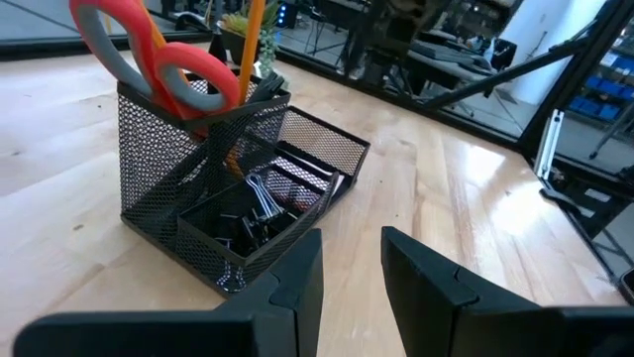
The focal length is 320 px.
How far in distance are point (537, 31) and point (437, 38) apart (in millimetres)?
3926

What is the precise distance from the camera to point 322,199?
0.846 feet

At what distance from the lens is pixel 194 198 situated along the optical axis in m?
0.203

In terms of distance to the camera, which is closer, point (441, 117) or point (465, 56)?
point (441, 117)

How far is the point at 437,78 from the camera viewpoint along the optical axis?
1.108 meters

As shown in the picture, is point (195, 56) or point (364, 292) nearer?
point (195, 56)

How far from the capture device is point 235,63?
60.2cm

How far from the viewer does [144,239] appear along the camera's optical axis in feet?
0.690

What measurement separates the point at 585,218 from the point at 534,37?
474.1cm

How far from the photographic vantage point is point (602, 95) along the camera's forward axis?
3929 millimetres

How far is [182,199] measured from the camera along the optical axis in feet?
0.631

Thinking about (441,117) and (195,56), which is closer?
(195,56)

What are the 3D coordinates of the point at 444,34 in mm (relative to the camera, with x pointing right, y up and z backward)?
(571, 677, -1460)

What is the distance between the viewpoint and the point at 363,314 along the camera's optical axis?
0.693 feet

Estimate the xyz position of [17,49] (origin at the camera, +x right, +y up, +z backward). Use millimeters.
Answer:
(-347, 153, -366)

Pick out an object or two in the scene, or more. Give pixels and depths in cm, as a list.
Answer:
- orange pencil [252,36]: 18.8 cm

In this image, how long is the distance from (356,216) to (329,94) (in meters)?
0.369

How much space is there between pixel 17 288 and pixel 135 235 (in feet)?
0.201
